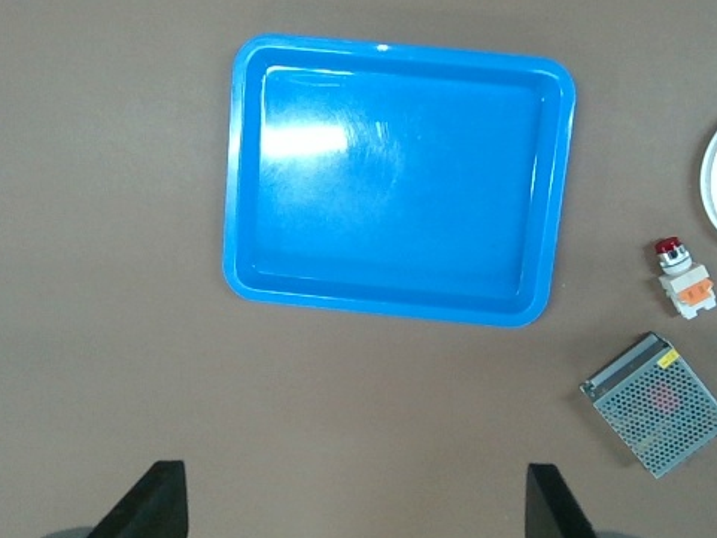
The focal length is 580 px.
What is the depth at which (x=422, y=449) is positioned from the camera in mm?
637

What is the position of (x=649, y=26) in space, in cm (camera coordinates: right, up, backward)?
(28.6, 23.9, -55.1)

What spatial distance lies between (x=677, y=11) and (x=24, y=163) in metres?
0.686

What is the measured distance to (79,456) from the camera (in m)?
0.678

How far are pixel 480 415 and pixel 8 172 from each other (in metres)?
0.572

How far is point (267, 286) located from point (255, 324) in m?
0.053

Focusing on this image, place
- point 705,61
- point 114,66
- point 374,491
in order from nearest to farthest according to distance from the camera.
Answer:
point 705,61, point 114,66, point 374,491

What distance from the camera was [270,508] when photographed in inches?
26.19

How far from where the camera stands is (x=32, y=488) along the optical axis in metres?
0.690

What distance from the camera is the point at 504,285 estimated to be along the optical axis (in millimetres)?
602

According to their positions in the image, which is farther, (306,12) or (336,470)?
(336,470)

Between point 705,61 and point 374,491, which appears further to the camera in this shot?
point 374,491

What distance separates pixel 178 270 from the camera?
63.4 centimetres

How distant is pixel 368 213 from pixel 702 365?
39.2 cm

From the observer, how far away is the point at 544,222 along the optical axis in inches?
22.08

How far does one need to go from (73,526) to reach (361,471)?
350 millimetres

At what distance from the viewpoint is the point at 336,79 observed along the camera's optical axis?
1.930 ft

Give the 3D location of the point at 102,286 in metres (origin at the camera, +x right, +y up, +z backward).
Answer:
(-0.279, -0.020, -0.645)

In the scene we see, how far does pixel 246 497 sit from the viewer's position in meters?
0.666

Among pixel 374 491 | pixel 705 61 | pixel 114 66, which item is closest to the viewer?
pixel 705 61

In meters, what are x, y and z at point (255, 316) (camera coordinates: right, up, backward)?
(-0.111, -0.052, -0.633)

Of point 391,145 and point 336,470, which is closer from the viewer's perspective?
point 391,145

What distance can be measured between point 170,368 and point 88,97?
11.80 inches
